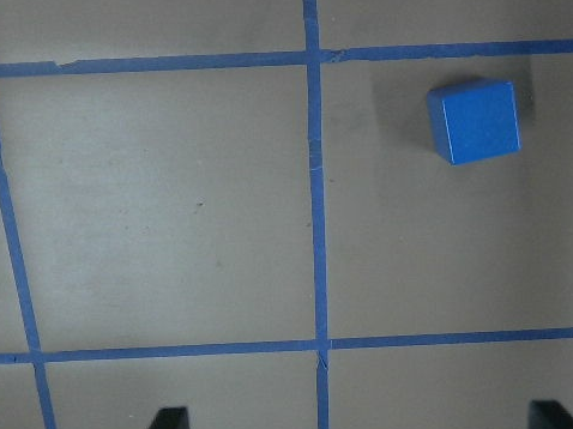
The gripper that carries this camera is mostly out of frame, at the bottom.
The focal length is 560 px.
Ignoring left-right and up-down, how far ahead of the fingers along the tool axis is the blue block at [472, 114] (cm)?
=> 23.2 cm.
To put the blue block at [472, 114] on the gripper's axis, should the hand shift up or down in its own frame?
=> Up.
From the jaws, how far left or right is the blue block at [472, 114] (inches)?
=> 3.8 in to the right.
